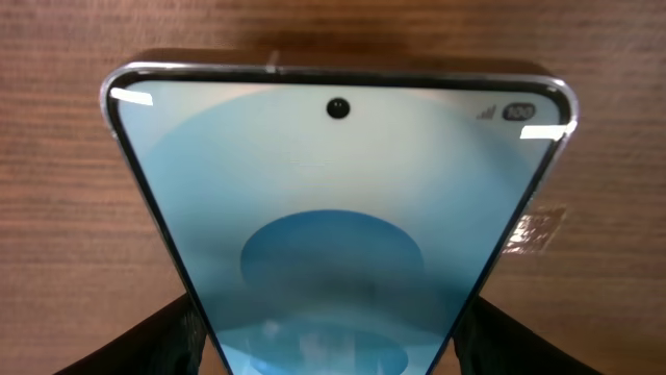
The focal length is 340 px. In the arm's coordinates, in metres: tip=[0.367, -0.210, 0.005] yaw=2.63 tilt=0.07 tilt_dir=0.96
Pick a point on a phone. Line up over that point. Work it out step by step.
Phone: pixel (338, 173)
Spot straight below the gripper: (330, 307)
Gap right in the picture ≈ 0.001 m
Gap up in the picture ≈ 0.049 m
Picture right, in the arm's axes = (cos(yaw), sin(yaw)) = (cos(2.63), sin(2.63)) = (-0.872, 0.490)
Picture up, in the arm's axes = (-sin(yaw), cos(yaw)) = (-0.490, -0.872)
Move = gap right × picture right + gap up × picture up = 0.001 × (-0.872, 0.490) + 0.049 × (-0.490, -0.872) = (-0.025, -0.042) m
Goal = tip + move = (0.367, -0.210) + (-0.025, -0.042) = (0.342, -0.252) m
Length of the move = √((-0.025)² + (-0.042)²) = 0.049 m
Lined up already (within 0.02 m)? 0.049 ≥ 0.02, so no
